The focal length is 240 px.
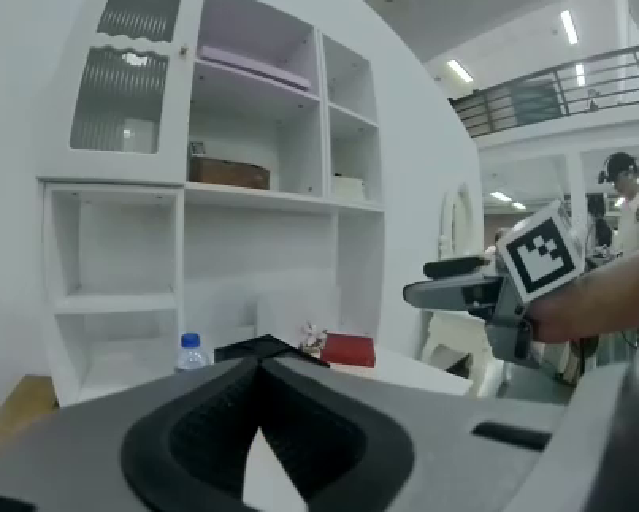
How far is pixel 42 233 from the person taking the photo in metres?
0.249

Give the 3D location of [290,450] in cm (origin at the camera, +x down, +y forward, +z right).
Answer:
(8.2, 8.6, -0.8)

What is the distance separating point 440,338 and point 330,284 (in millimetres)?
899

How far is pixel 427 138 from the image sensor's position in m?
1.519

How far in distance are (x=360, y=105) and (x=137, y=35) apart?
32.43 inches

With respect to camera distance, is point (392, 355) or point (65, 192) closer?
point (65, 192)

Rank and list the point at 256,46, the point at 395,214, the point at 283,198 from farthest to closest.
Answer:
the point at 395,214, the point at 256,46, the point at 283,198

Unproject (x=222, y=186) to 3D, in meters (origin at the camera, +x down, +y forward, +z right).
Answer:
(-0.156, 0.482, -0.209)

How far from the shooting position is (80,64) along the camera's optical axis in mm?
233

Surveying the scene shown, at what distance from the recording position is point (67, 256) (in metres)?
0.345

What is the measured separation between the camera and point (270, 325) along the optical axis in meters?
0.834

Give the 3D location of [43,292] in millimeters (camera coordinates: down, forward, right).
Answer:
(79, 254, -496)

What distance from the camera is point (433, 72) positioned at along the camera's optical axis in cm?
406.7

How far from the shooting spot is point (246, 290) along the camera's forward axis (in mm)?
837

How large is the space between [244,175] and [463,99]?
5563 mm

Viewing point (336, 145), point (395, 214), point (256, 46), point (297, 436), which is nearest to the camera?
point (297, 436)

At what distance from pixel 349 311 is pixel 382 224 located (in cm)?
38.5

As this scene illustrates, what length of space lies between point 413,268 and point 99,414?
1.495 meters

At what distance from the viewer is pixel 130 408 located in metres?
0.052

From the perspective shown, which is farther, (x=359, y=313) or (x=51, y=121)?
(x=359, y=313)

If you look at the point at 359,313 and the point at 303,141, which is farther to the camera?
the point at 359,313

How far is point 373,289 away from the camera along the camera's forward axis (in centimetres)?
92.9

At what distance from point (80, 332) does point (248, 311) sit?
1.825 ft
